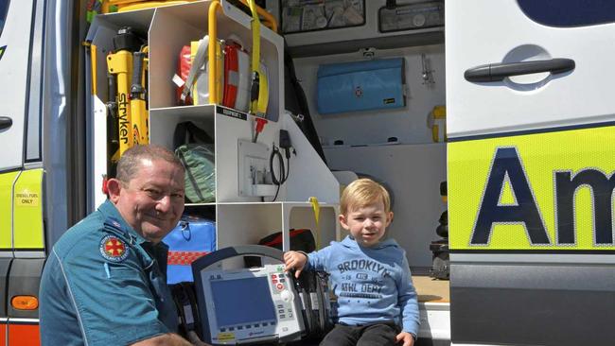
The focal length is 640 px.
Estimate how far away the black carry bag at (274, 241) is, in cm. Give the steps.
Opposite edges: (244, 257), (314, 239)
Physical size: about 37.0 cm
Size in the image = sqrt((314 - 244)^2 + (257 - 239)^2) = 72 px
Depth = focal length * physical size / size in the image = 640 * 37.0 / 72 = 328.9 cm
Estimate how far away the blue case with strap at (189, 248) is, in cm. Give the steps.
Opposite edges: (188, 215), (188, 281)
Physical size: about 29.2 cm
Size in the image = 281 - 215 = 66 px
Depth = focal length * physical size / size in the image = 640 * 29.2 / 66 = 283.2 cm
